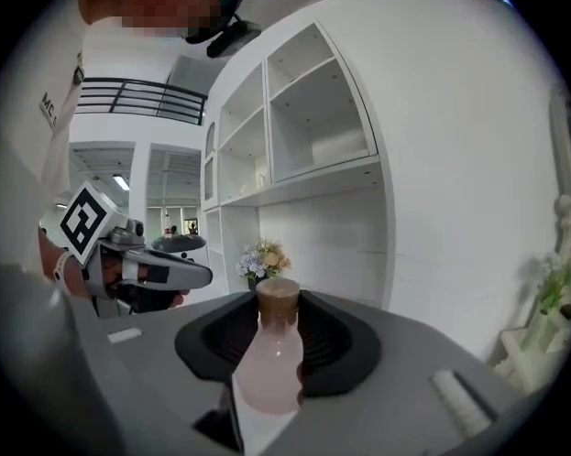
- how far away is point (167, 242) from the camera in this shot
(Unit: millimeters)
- 951mm
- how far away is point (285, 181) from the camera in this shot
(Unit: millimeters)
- 354mm
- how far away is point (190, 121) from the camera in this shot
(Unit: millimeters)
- 1588mm
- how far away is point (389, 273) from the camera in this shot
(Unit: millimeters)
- 210mm
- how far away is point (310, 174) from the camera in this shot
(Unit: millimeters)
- 301mm
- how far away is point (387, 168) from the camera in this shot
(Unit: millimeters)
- 198mm
